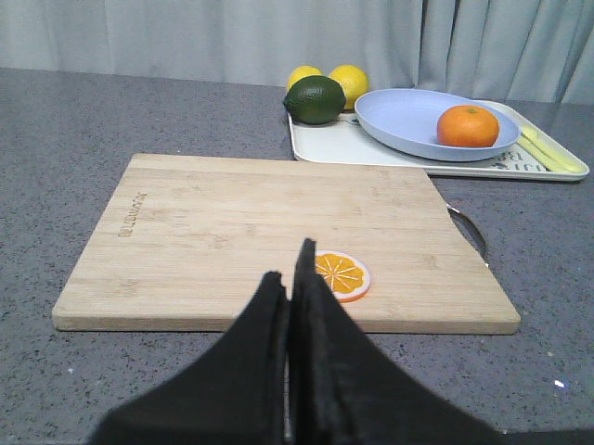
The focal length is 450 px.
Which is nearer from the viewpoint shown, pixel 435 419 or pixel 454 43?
pixel 435 419

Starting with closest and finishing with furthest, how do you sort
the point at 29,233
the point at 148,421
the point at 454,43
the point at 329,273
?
the point at 148,421
the point at 329,273
the point at 29,233
the point at 454,43

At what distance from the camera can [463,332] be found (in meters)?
0.336

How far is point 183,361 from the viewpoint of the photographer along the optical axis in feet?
0.975

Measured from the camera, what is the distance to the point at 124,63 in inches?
30.26

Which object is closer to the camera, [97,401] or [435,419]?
[435,419]

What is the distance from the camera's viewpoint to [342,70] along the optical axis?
0.700 m

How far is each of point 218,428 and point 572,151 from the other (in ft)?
2.415

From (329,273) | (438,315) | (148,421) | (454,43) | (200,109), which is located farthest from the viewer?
(454,43)

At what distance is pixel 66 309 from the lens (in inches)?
11.98

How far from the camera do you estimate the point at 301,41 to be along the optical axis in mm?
771

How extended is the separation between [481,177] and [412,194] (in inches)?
5.35

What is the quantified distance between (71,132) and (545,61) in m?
0.798

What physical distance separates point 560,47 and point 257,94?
549 millimetres

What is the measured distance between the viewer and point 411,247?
0.399 meters

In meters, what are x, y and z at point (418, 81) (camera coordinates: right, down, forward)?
(0.217, -0.218, 0.823)

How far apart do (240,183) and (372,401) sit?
1.348 ft

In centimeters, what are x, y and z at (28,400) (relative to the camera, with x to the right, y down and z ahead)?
(-15.6, 11.5, 26.5)

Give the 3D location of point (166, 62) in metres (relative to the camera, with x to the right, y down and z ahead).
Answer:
(-0.222, -0.236, 0.773)

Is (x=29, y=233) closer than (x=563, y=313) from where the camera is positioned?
No

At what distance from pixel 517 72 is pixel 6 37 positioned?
2.859 feet

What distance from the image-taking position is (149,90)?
0.730m

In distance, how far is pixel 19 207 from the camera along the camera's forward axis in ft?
1.405
